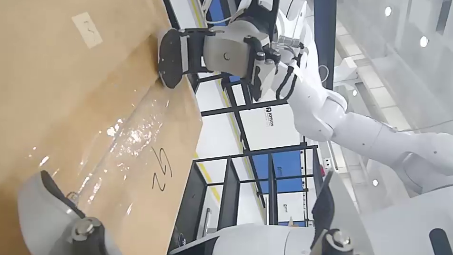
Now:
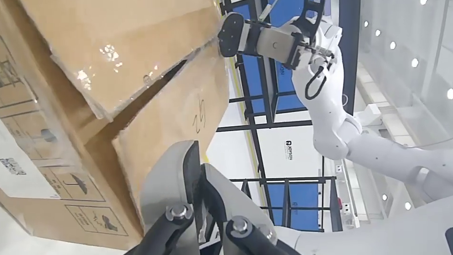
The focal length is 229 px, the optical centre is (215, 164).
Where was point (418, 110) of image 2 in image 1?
[393, 60]
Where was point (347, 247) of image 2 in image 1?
hidden
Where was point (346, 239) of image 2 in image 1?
hidden
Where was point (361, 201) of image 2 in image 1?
[341, 156]
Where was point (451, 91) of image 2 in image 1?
[424, 39]
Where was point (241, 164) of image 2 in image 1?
[223, 136]
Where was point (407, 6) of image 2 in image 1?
out of view
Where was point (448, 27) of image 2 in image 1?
out of view
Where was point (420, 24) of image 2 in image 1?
out of view
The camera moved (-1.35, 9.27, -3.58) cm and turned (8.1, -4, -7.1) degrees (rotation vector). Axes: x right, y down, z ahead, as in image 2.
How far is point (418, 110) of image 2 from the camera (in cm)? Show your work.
Match in image 1: (393, 60)
Lens distortion: too large to triangulate
Depth by eye ≈ 397.9 cm
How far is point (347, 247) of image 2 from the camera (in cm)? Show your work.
Match in image 1: hidden, so can't triangulate
Depth by eye ≈ 44.3 cm
